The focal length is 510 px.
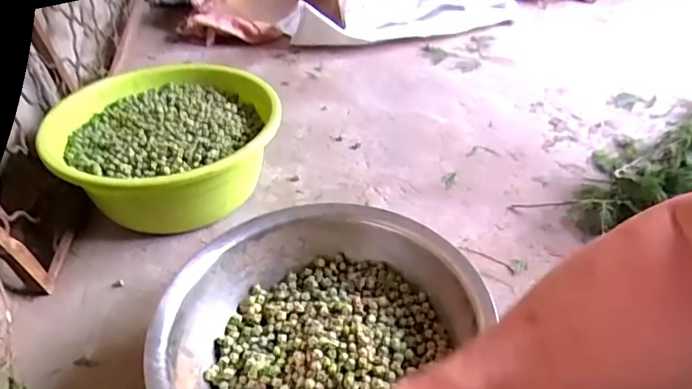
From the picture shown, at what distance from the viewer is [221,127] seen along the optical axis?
0.997 metres

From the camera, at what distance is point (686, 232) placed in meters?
0.266

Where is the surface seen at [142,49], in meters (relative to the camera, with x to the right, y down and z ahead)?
(-0.618, -0.439, 1.541)

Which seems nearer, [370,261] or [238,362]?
[238,362]

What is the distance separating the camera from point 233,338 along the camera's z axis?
77.1 centimetres

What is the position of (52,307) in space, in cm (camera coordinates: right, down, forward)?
(-49.6, 19.1, 85.7)

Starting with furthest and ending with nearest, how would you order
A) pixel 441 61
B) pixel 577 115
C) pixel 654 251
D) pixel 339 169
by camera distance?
1. pixel 441 61
2. pixel 577 115
3. pixel 339 169
4. pixel 654 251

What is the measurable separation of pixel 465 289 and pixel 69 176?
670 mm

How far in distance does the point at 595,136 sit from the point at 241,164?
0.879 meters

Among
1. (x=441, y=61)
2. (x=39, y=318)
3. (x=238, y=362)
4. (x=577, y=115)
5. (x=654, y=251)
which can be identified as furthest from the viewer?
(x=441, y=61)

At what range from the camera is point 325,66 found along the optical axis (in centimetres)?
147.2

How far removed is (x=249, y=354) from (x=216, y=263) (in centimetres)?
14.4

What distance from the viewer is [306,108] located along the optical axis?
1.329 meters

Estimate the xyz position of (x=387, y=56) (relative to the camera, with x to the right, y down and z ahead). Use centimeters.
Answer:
(13.5, -44.6, 164.3)

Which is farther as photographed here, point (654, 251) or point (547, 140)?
point (547, 140)

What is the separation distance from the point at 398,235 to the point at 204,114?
49.3 centimetres

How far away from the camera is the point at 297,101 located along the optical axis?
4.435ft

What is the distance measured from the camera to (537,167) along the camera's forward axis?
3.741 ft

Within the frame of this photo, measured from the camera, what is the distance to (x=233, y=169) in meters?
0.889

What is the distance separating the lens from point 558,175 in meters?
1.112

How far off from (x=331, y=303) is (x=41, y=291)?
50.4 cm

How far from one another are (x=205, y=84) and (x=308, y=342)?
66.8 cm
